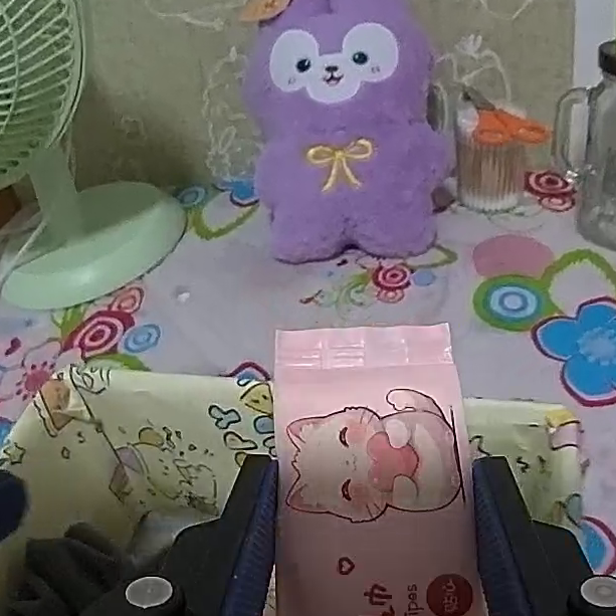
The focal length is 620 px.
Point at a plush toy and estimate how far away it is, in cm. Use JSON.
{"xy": [338, 76], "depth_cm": 39.4}
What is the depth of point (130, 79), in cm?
49.8
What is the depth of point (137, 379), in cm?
21.4
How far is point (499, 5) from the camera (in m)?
0.442
